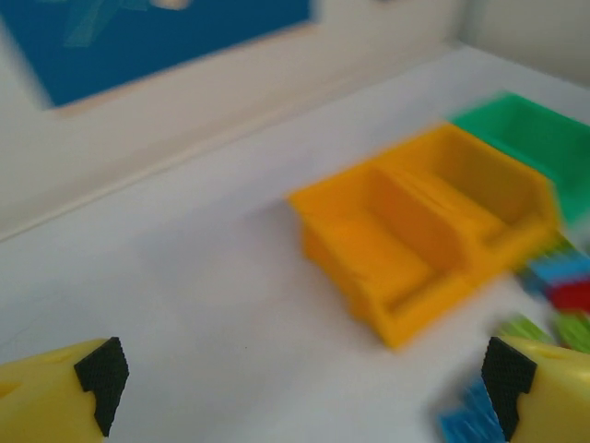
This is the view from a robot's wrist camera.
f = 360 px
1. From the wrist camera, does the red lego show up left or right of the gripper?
right
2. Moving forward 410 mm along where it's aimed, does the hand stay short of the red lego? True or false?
false
